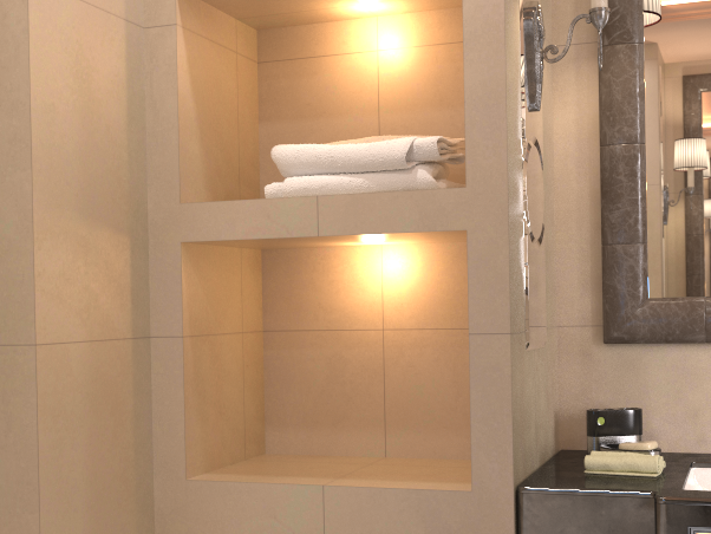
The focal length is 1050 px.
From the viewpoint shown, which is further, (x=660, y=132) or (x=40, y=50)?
(x=660, y=132)

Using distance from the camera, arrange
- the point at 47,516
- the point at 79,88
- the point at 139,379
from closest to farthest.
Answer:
the point at 47,516 → the point at 79,88 → the point at 139,379

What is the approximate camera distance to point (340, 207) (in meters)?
2.04

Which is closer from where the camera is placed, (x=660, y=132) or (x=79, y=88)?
(x=79, y=88)

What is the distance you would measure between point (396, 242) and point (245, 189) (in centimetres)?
39

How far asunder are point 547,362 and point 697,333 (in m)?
0.33

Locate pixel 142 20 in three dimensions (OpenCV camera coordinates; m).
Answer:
(-0.44, -0.51, 2.20)

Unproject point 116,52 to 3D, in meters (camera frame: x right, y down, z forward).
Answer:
(-0.47, -0.42, 2.11)

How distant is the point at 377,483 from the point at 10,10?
110 cm

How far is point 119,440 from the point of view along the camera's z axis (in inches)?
81.3

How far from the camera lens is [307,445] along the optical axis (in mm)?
2459

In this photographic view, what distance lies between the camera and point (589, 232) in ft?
7.74

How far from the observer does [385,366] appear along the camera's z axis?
2.40m

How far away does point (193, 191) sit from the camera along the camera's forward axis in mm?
2219

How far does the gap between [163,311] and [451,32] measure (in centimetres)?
89

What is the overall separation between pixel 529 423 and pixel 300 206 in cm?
62

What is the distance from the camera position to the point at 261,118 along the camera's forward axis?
99.3 inches

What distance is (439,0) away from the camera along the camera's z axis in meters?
2.30

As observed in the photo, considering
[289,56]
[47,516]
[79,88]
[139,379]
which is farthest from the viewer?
[289,56]

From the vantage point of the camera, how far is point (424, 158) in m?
2.04

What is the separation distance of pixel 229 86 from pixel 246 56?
0.12m

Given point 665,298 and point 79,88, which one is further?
point 665,298

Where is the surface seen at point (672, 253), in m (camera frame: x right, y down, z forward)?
(0.70, -0.03, 2.28)
